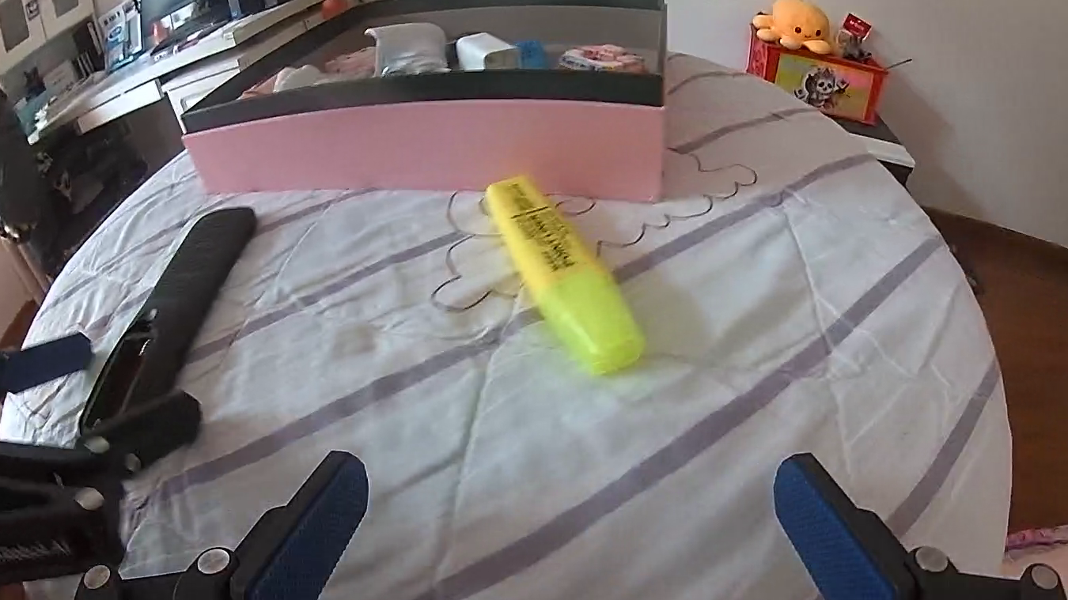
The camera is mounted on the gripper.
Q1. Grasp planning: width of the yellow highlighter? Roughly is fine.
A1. 25 mm

